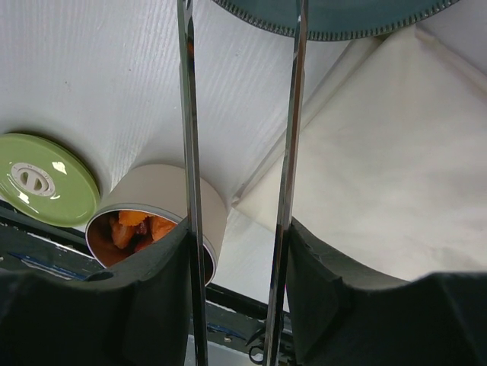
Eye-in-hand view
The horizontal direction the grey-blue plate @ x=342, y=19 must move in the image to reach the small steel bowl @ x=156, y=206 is left.
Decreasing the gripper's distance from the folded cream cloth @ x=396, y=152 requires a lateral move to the right.
